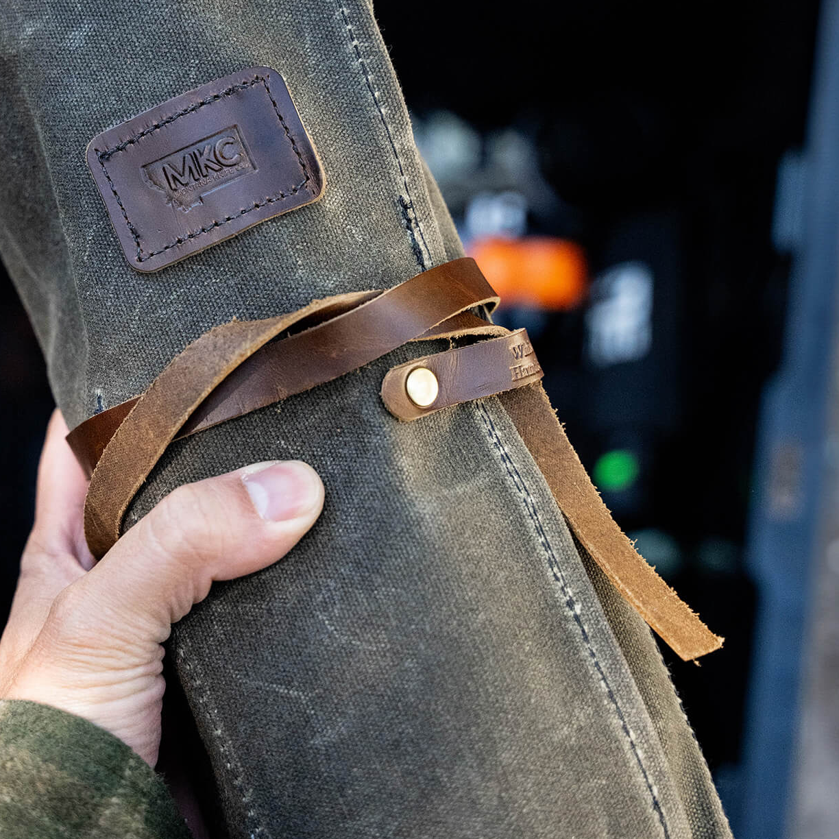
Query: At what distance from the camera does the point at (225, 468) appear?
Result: 17.9 in
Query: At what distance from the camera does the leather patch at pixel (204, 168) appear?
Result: 17.7 in
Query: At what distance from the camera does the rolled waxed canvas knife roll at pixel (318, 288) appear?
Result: 17.7 in
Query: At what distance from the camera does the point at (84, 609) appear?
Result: 17.9 in
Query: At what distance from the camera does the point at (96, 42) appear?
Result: 17.9 in
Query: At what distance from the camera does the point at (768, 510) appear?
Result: 25.4 in
